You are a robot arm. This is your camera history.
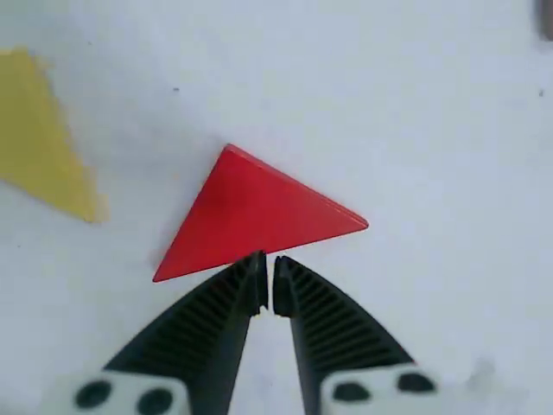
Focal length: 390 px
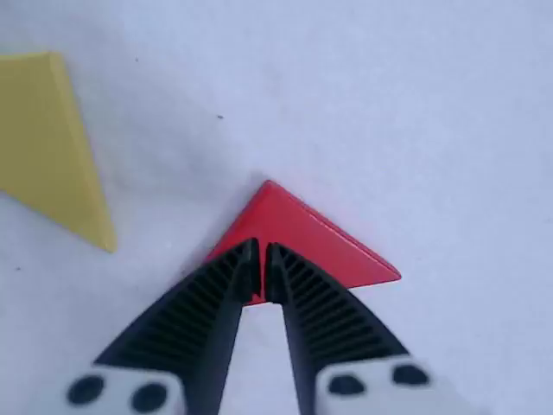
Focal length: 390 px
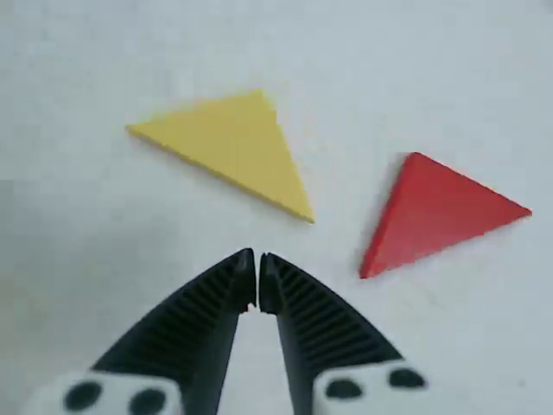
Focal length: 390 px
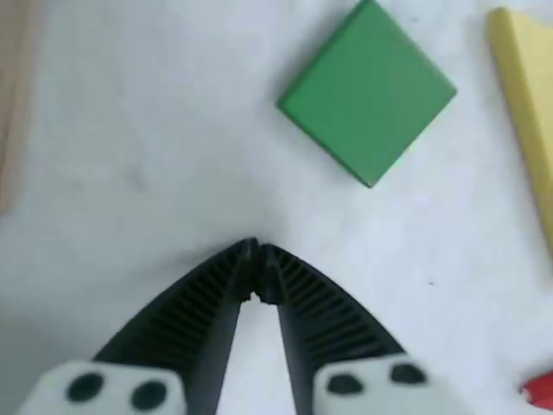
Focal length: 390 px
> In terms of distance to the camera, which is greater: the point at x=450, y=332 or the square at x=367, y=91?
The point at x=450, y=332
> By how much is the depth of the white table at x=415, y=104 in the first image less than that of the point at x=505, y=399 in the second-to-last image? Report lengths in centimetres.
4.0 cm
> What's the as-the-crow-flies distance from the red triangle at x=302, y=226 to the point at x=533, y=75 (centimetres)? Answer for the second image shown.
9.9 cm
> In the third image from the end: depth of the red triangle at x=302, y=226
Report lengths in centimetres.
14.3 cm
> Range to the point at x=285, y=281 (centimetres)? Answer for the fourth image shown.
10.8 cm
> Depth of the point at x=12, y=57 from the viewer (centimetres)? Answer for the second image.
11.8 cm
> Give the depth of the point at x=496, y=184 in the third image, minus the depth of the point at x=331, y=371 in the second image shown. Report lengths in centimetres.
12.3 cm
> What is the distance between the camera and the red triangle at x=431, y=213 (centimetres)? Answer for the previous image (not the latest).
18.8 cm
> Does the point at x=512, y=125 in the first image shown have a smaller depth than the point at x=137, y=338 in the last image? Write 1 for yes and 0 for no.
0
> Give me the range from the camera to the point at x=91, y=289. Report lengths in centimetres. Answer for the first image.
17.2 cm
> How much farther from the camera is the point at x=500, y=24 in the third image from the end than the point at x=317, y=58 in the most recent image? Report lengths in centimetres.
2.3 cm
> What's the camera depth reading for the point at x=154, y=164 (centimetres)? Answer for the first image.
15.5 cm
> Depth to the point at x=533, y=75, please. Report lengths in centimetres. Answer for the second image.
13.9 cm
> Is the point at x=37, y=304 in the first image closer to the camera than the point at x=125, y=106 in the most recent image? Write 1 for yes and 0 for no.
0
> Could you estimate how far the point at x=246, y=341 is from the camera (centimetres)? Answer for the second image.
16.2 cm
